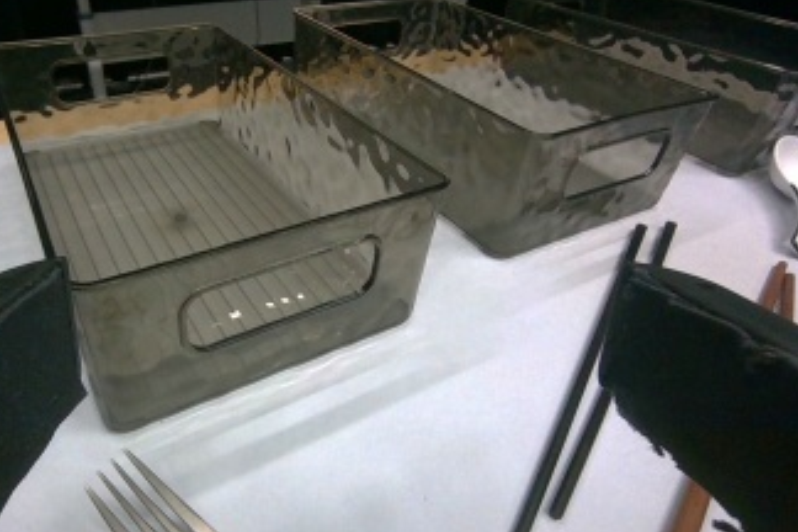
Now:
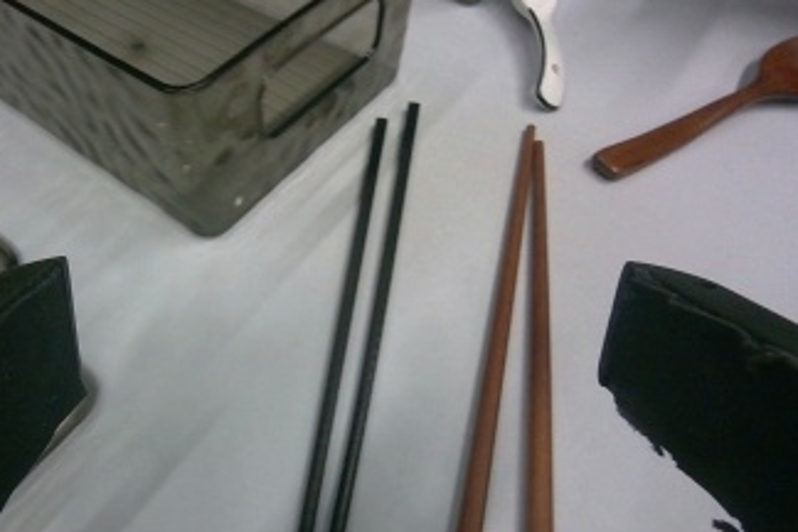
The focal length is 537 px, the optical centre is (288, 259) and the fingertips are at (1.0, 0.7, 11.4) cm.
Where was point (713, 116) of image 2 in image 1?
out of view
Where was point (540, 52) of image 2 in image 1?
out of view
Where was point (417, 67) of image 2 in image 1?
[675, 204]
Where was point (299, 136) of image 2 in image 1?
[578, 213]
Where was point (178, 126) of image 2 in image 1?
[519, 160]
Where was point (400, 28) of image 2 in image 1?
[672, 165]
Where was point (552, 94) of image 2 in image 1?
out of view
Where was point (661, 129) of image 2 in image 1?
out of view
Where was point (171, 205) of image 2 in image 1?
[478, 229]
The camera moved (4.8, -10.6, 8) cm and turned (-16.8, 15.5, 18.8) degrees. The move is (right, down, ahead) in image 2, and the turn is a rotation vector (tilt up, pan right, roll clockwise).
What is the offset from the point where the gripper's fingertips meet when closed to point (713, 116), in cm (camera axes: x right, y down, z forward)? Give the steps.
Same point in image 1: out of view, so can't triangulate
Depth ≈ 26.0 cm
Right of the camera ≈ 20.8 cm
Down from the camera ≈ -7.0 cm
Offset = (right, down, depth) − fingertips = (20.8, -7.0, 26.0) − (1.0, 0.7, 11.4) = (19.8, -7.7, 14.6) cm
Is that point where the fingertips would close? no
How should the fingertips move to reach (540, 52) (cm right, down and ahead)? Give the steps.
Same point in image 1: out of view, so can't triangulate
Depth ≈ 28.3 cm
Right of the camera ≈ 13.4 cm
Down from the camera ≈ -11.0 cm
Offset = (right, down, depth) − fingertips = (13.4, -11.0, 28.3) − (1.0, 0.7, 11.4) = (12.4, -11.7, 16.9) cm
Is that point where the fingertips would close? no
